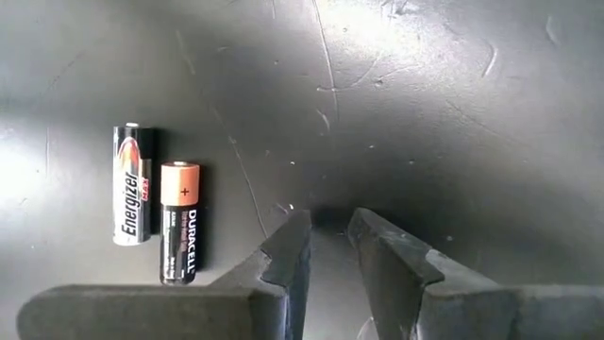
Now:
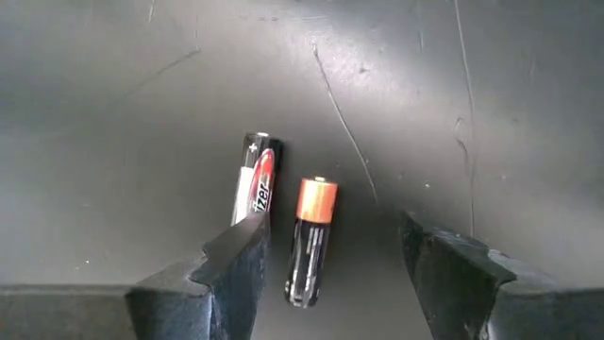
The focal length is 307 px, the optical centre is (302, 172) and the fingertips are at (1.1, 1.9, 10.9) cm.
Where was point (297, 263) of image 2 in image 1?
[166, 246]
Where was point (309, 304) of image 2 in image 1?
[183, 283]
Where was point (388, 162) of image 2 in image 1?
[254, 140]
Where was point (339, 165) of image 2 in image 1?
[207, 146]
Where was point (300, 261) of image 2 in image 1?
[168, 244]
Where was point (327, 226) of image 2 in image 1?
[193, 207]
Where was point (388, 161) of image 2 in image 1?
[254, 138]
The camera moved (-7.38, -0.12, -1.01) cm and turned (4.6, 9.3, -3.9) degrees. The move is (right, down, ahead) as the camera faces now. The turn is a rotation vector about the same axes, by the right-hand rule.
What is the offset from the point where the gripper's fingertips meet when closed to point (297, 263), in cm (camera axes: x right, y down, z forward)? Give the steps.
In image 1: (166, 246)
Lens distortion: small
Without the rotation = (166, 246) rotated by (-4.6, -9.3, 3.9) degrees = (91, 269)
Shift in x = 91 − 297 = -206 px
Pixels from centre = 91 − 302 = -211 px
Depth = (focal length × move right − pixels from centre × move ahead) ÷ shift = (307 × (-7.38) − (-211) × (-1.01)) ÷ (-206) = (-2265.66 − 213.11) ÷ (-206) = -2478.77 ÷ (-206) = 12.0 cm
Right of the camera = (x − centre x) × depth ÷ focal length = (297 − 302) × 12.0 ÷ 307 = -0.2 cm
Down from the camera = (y − centre y) × depth ÷ focal length = (263 − 172) × 12.0 ÷ 307 = 3.6 cm
From the fingertips = (right, down, depth) − fingertips = (-0.2, 3.6, 12.0) − (1.1, 1.9, 10.9) = (-1.3, 1.7, 1.1) cm
Between the fingers? no
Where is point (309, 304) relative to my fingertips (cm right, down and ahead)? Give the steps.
In image 1: (183, 283)
Lens distortion: small
Without the rotation = (183, 283) rotated by (-4.6, -9.3, 3.9) degrees = (106, 312)
Shift in x = 106 − 309 = -203 px
Pixels from centre = 106 − 302 = -196 px
Depth = (focal length × move right − pixels from centre × move ahead) ÷ shift = (307 × (-7.38) − (-196) × (-1.01)) ÷ (-203) = (-2265.66 − 197.96) ÷ (-203) = -2463.62 ÷ (-203) = 12.1 cm
Right of the camera = (x − centre x) × depth ÷ focal length = (309 − 302) × 12.1 ÷ 307 = 0.3 cm
Down from the camera = (y − centre y) × depth ÷ focal length = (304 − 172) × 12.1 ÷ 307 = 5.2 cm
From the fingertips = (right, down, depth) − fingertips = (0.3, 5.2, 12.1) − (1.1, 1.9, 10.9) = (-0.8, 3.3, 1.2) cm
Between the fingers? no
